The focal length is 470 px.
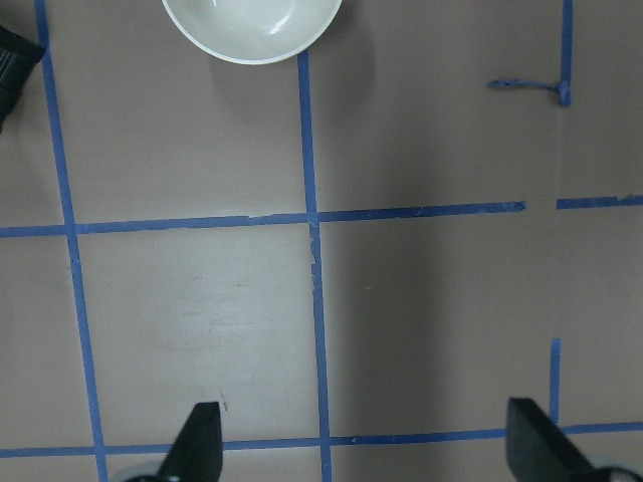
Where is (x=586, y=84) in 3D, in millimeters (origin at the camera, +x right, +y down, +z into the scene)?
(244, -148, 434)

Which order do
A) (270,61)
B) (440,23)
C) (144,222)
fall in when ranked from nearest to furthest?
(270,61) → (440,23) → (144,222)

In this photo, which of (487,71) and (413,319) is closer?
(487,71)

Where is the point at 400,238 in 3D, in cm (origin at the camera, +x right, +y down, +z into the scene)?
(7.5, -0.4, 46.0)

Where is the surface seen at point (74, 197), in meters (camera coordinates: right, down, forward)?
(-0.244, -0.045, 0.456)

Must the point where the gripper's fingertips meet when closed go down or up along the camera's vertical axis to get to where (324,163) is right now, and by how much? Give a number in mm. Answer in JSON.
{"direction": "up", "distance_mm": 134}

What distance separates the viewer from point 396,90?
43.8 centimetres

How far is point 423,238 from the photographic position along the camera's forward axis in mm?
459

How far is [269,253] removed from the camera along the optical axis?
0.46 meters

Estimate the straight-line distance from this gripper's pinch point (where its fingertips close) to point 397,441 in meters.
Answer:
0.37

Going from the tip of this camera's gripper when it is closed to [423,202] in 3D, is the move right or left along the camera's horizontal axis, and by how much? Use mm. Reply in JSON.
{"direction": "right", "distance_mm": 84}

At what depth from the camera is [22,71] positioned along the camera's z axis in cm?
42.8

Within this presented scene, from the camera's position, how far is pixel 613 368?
479 millimetres

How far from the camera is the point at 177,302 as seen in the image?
1.548 feet

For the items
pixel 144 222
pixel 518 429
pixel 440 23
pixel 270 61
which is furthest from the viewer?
pixel 144 222

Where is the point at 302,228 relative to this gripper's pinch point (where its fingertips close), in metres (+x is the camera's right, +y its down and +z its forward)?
(-0.033, -0.072, 0.299)

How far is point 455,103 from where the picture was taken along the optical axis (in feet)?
1.44

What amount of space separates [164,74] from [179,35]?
0.04 metres

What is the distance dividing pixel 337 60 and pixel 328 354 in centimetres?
28.9

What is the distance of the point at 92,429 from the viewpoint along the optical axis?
19.46 inches

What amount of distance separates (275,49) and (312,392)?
334 mm

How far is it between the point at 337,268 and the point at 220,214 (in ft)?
0.42

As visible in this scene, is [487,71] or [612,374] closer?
[487,71]

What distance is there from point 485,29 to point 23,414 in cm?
60.5

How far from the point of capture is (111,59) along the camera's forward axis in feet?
1.43

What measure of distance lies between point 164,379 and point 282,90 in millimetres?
316
